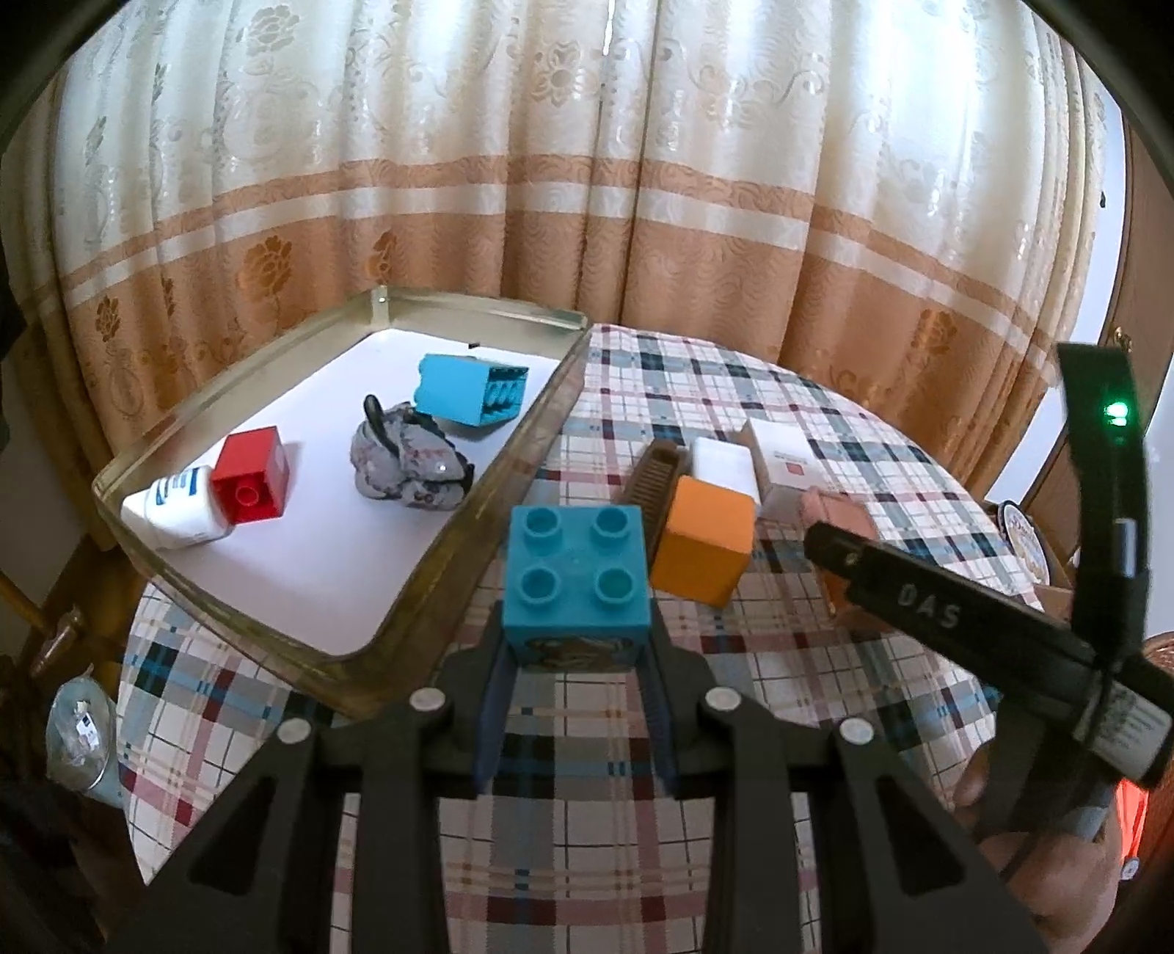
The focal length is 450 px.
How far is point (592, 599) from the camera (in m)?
0.092
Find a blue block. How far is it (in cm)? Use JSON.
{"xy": [473, 389], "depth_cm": 21.3}
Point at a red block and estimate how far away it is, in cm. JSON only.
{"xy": [253, 484], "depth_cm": 17.5}
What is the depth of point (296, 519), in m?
0.192
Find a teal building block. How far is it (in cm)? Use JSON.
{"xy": [576, 580], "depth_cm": 9.5}
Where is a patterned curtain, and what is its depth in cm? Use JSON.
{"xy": [587, 183], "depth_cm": 37.3}
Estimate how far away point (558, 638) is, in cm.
9.3
